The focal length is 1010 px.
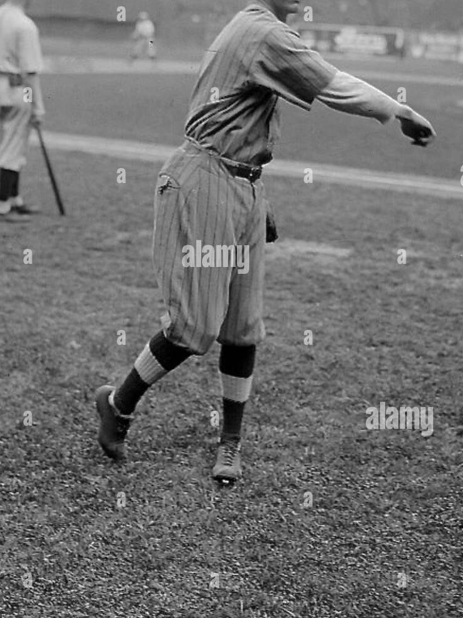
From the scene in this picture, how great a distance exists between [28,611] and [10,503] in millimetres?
716

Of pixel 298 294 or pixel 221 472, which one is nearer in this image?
pixel 221 472

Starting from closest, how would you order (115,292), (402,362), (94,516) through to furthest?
(94,516), (402,362), (115,292)

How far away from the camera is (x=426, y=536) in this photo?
353 centimetres

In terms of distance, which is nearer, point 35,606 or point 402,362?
point 35,606

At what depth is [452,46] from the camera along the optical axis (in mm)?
31235

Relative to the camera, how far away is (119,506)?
3.64 metres

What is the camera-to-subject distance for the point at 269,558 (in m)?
3.33

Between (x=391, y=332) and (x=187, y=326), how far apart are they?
2458mm

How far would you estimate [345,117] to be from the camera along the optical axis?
1703 centimetres

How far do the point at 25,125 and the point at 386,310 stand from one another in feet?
13.3

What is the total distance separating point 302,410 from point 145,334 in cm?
136

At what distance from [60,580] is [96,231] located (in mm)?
5332

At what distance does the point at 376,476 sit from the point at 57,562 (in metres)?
1.37

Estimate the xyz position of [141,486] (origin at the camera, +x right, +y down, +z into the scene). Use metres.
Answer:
(-0.34, 0.67, 3.81)

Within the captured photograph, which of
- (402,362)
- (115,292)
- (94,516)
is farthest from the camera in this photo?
(115,292)

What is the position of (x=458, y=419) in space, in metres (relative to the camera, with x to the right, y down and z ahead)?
(1.03, 0.51, 4.64)

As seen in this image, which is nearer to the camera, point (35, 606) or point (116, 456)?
point (35, 606)

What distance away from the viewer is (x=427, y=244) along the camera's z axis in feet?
26.8

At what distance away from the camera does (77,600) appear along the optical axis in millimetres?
3043

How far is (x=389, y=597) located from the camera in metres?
3.15

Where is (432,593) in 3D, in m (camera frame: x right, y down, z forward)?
(0.63, 0.89, 3.17)

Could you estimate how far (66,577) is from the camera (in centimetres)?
316
